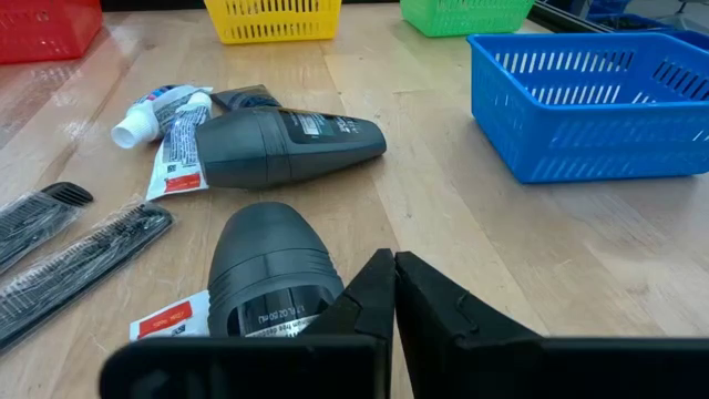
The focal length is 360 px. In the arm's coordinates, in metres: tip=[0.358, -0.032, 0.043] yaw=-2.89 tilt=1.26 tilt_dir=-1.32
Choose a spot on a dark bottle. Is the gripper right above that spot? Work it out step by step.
Dark bottle: at (316, 297)
Spot straight below the gripper: (382, 353)
Gap right in the picture ≈ -0.022 m
Gap up in the picture ≈ -0.006 m (as if seen from straight overhead; perspective puts the point's pixel above the landing spot)
Picture right, in the arm's axes = (cos(yaw), sin(yaw)) = (cos(-2.89), sin(-2.89)) = (-0.969, -0.249)
Picture up, in the arm's axes = (-sin(yaw), cos(yaw)) = (0.249, -0.969)
Move = gap right · picture right + gap up · picture up = -0.022 · (-0.969, -0.249) + (-0.006) · (0.249, -0.969) = (0.020, 0.011) m
Target = tip + move = (0.358, -0.032) + (0.020, 0.011) = (0.378, -0.021) m
Length of the move = √(0.020² + 0.011²) = 0.023 m
Lined up (within 0.02 m)? 0.023 ≥ 0.02, so no
